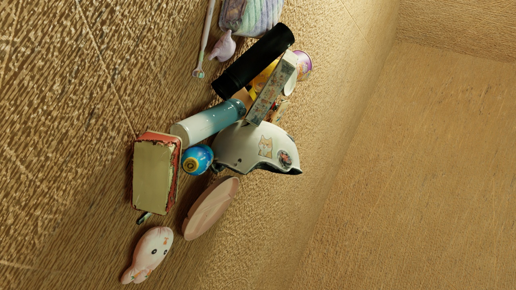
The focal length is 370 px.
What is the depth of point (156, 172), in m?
0.731
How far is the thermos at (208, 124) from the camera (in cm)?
91.1
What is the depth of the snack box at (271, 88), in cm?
98.4
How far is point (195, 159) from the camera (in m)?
0.822
